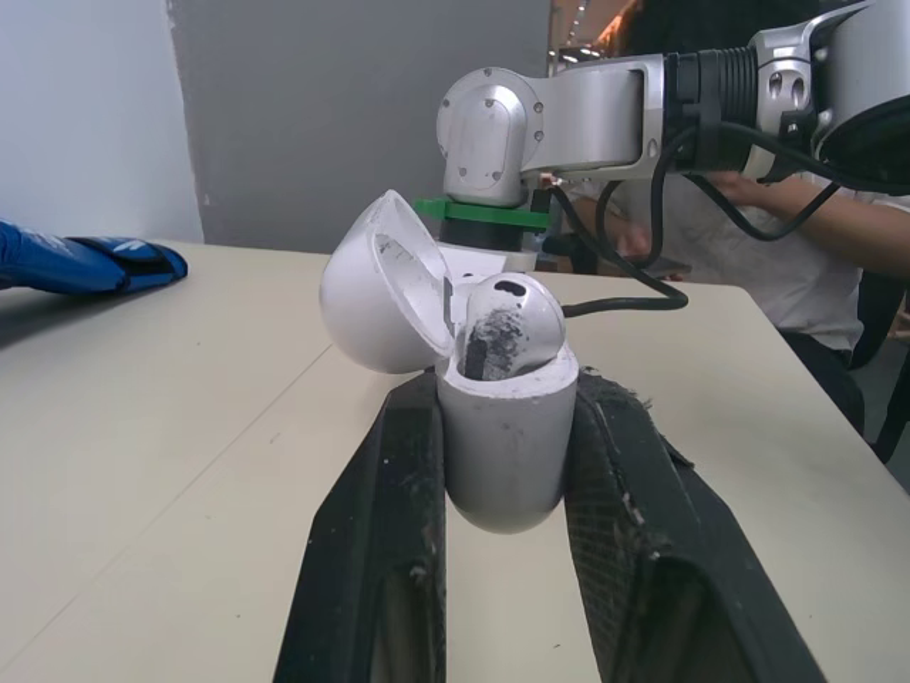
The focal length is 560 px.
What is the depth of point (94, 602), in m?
0.224
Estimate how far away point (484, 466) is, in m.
0.077
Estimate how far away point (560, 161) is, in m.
0.272
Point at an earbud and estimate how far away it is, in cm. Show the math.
Location: (514, 323)
Opposite edges: (514, 273), (514, 376)
Apparent size = 376 - 273 = 103 px
True size ~ 1.4 cm
Distance from the camera = focal length * true size / apparent size = 560 * 1.4 / 103 = 7.6 cm
